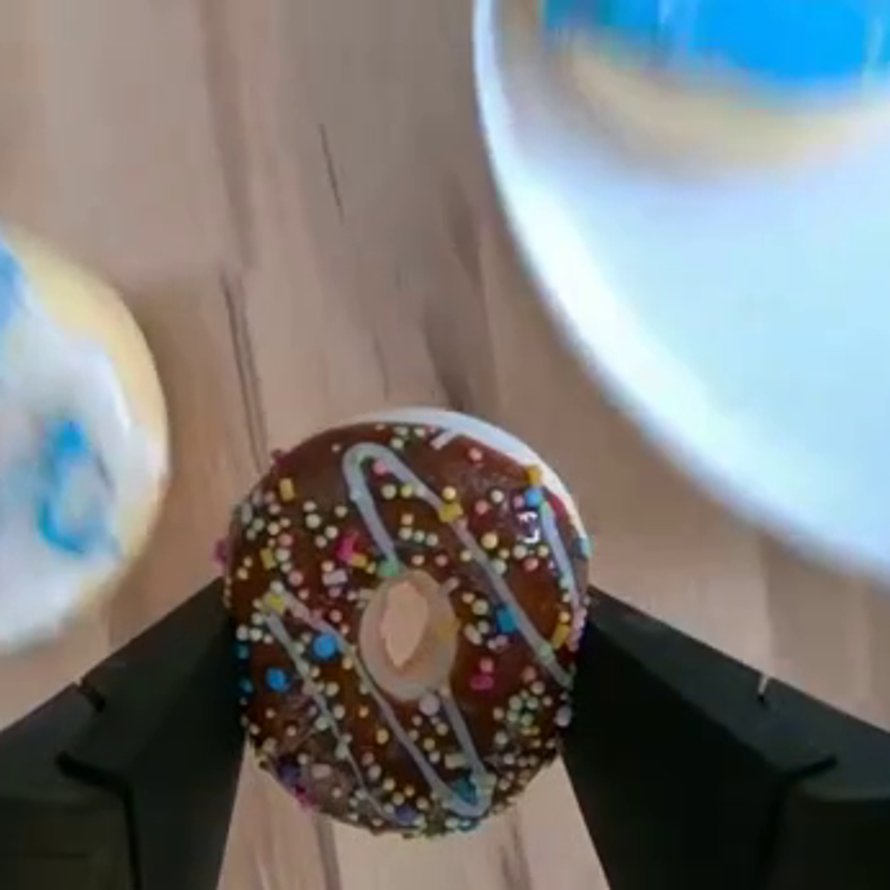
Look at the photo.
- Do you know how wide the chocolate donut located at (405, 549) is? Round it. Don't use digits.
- Four centimetres
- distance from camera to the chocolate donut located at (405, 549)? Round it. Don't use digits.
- Nine centimetres
